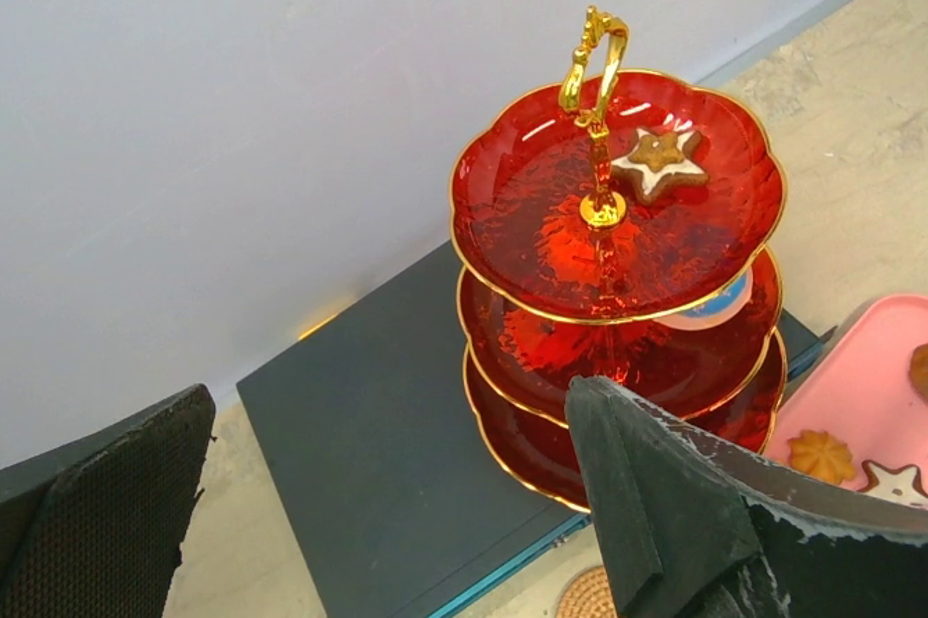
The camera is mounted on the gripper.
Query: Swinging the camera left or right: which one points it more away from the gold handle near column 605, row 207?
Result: left
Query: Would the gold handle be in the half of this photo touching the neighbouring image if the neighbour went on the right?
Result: yes
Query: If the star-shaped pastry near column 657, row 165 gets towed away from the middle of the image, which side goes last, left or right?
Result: left
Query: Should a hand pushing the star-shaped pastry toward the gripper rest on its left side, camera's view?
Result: no
